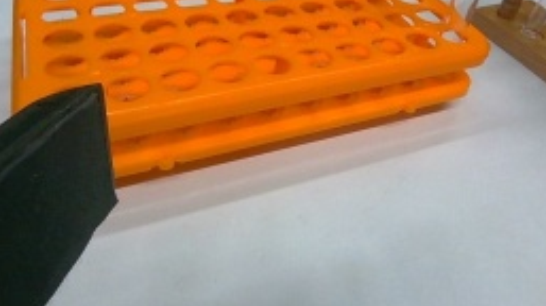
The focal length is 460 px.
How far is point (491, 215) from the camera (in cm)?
22.9
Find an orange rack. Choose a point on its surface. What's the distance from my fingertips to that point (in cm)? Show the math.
Where the fingertips would meet: at (332, 116), depth ≈ 11.4 cm
Orange rack: at (245, 56), depth ≈ 22.6 cm
Forward = object depth - fingertip depth = 22.6 - 11.4 = 11.2 cm
Right of the fingertips ≈ -3.3 cm
Down from the fingertips ≈ -2.2 cm
Straight-line distance = √(forward² + right² + down²) = √(11.2² + (-3.3)² + (-2.2)²) = 11.9 cm
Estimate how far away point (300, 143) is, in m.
0.25
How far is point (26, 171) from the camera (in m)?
0.06
